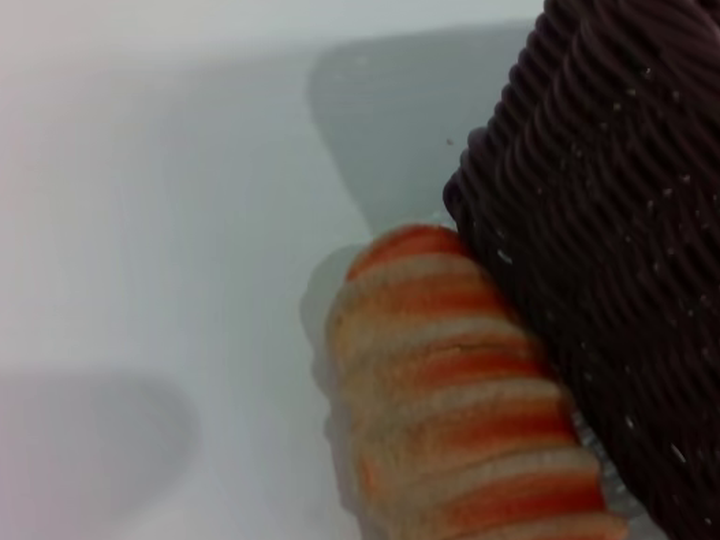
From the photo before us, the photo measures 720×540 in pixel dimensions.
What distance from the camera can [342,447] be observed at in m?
0.25

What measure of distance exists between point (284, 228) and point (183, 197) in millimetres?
34

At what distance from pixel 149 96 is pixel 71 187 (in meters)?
0.04

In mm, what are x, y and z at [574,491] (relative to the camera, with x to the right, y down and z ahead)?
(56, 58, 218)

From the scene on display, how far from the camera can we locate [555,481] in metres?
0.22

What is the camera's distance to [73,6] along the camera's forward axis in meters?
0.28

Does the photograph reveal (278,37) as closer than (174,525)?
No

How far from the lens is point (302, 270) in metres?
0.28

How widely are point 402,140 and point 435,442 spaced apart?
13.1cm

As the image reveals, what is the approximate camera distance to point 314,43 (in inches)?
12.44

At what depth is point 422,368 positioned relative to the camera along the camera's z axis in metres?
0.23

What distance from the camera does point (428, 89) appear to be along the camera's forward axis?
326mm

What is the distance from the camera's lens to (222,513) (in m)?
0.23

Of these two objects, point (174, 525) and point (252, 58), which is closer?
point (174, 525)

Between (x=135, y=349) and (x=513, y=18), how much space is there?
0.21 metres

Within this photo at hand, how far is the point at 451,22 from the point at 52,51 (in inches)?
6.23

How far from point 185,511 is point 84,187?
104 mm

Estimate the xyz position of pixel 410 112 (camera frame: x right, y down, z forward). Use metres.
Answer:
(0.019, -0.060, 0.318)

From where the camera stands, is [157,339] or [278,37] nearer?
[157,339]

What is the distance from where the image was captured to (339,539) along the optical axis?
239 millimetres

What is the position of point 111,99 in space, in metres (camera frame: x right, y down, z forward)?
(-0.082, -0.056, 0.276)
